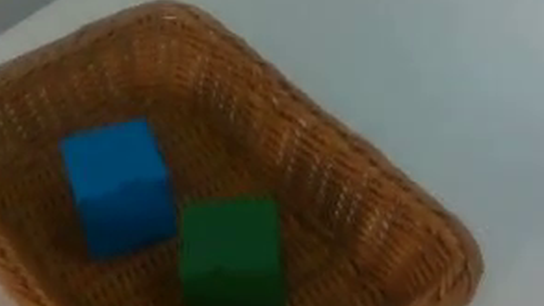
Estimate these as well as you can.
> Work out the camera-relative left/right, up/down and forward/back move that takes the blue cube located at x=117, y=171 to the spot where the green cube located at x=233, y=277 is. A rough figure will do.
6 centimetres to the right; 5 centimetres down; 5 centimetres back
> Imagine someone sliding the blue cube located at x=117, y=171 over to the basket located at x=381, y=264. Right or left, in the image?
right
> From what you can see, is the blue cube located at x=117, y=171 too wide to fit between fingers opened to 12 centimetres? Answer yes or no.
no
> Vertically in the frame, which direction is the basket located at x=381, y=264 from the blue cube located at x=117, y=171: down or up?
down
